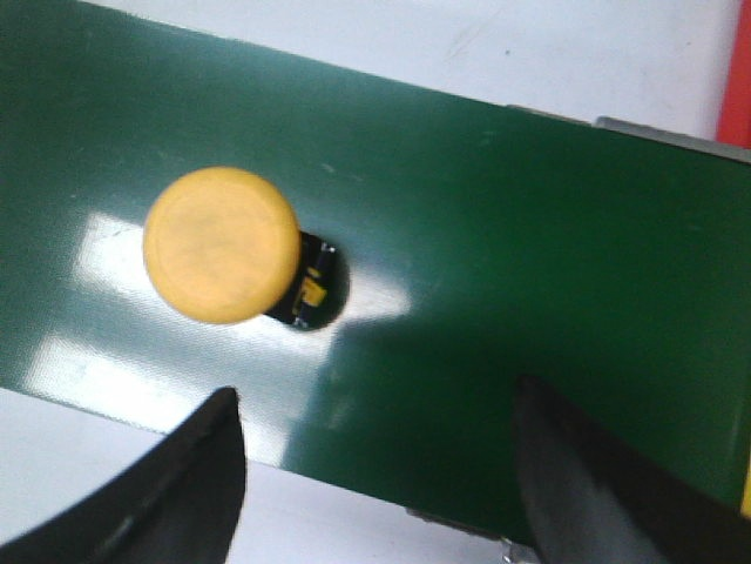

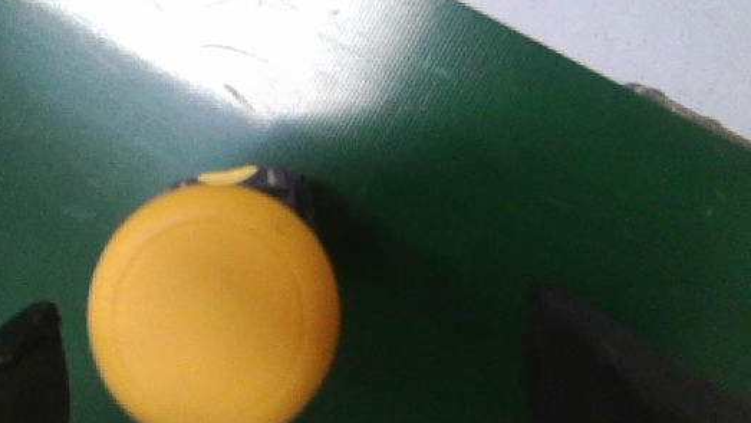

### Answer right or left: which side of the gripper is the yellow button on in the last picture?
left

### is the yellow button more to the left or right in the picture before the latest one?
left

